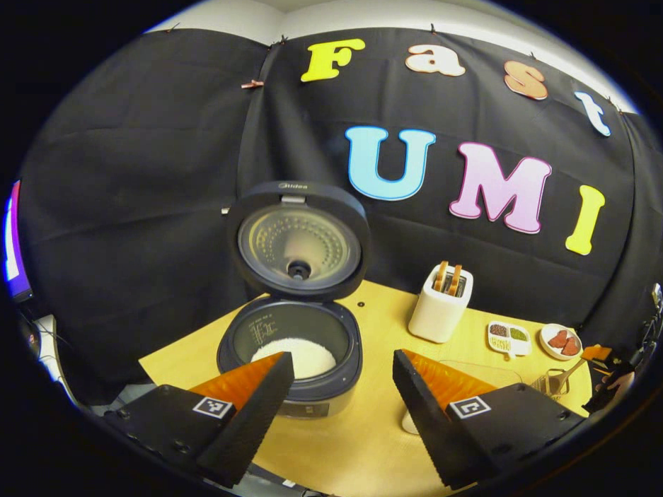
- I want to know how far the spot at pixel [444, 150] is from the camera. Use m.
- About 0.630 m
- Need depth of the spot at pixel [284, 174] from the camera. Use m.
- About 0.903 m
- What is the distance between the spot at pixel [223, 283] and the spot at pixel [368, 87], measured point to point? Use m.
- About 1.159 m
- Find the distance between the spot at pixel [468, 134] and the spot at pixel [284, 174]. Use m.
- About 0.742 m
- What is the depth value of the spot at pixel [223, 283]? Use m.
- About 0.982 m
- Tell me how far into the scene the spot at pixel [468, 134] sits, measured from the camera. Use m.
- About 0.570 m
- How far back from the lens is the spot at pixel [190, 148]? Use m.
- About 0.685 m
